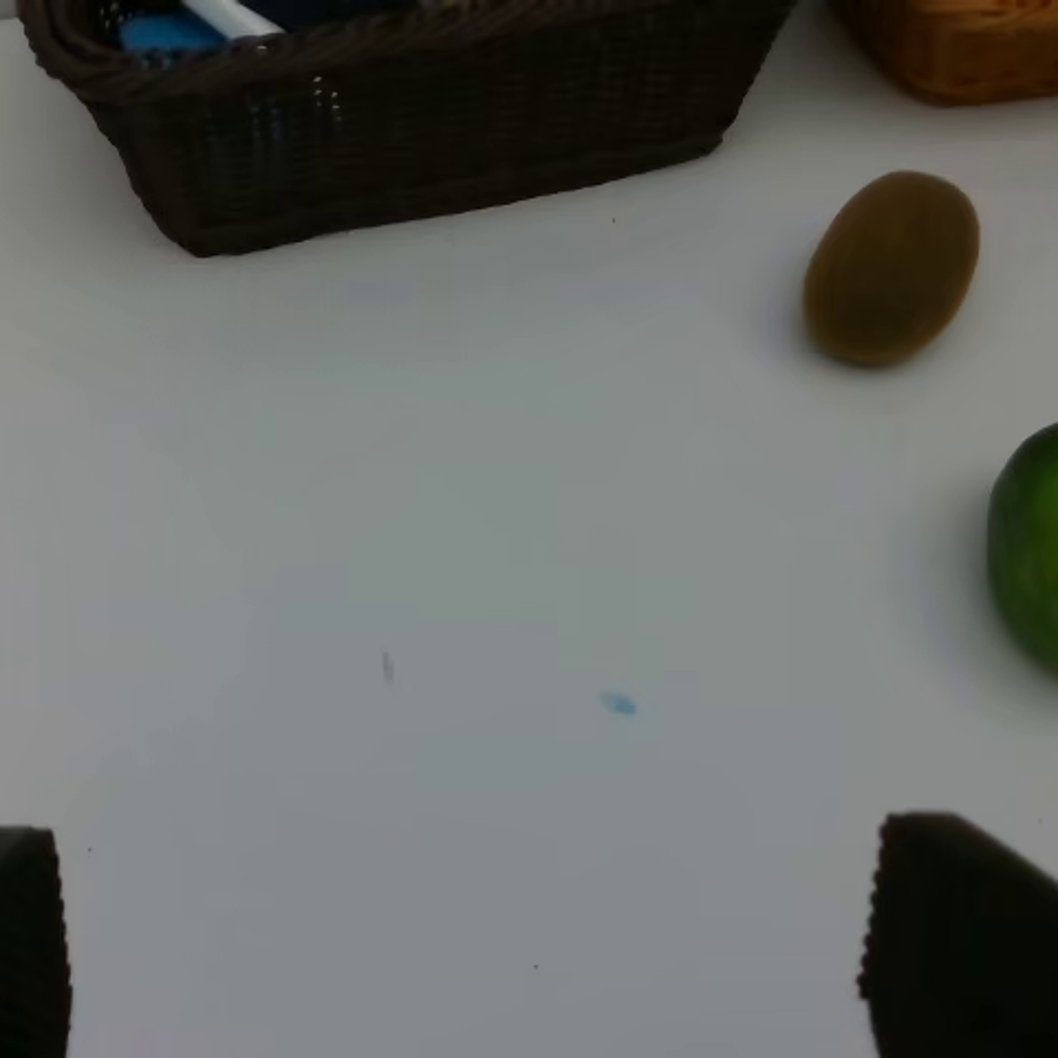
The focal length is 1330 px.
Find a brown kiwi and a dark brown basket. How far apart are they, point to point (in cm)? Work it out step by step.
Brown kiwi: at (898, 252), depth ≈ 46.4 cm
Dark brown basket: at (380, 120), depth ≈ 47.8 cm
Gap across the image ≈ 18.6 cm
Depth gap = 47.8 − 46.4 = 1.4 cm
Distance = √(gap across the image² + depth gap²) = √(18.6² + 1.4²) = 18.7 cm
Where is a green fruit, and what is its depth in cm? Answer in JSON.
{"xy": [1056, 501], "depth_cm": 38.6}
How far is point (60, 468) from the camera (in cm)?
45.8
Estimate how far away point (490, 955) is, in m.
0.36
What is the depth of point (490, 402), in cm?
48.2
